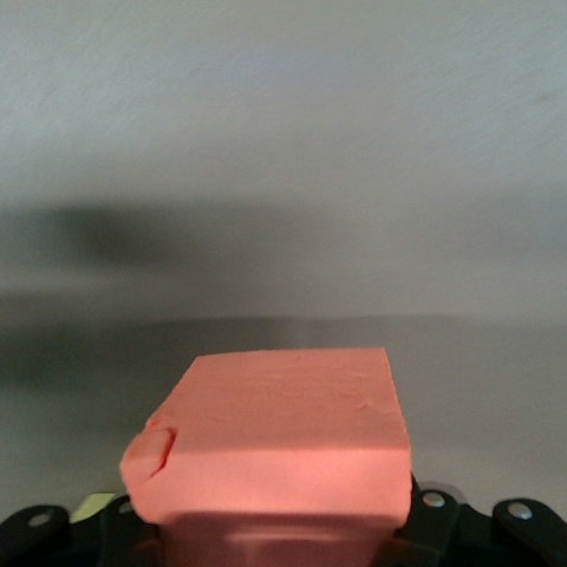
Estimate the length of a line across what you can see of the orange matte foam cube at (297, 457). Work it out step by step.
True size ≈ 6.0 cm
Endpoints: (123, 457), (409, 457)
Size in pixels = 409 − 123 = 286 px
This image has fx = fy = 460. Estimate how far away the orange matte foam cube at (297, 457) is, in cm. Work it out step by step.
Depth = focal length × true size / size in pixels = 460 × 6.0 / 286 = 9.7 cm
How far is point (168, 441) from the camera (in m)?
0.100
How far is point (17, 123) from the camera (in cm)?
20.2
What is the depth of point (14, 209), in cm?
21.3
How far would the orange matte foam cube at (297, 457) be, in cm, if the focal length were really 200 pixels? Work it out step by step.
Depth = focal length × true size / size in pixels = 200 × 6.0 / 286 = 4.2 cm
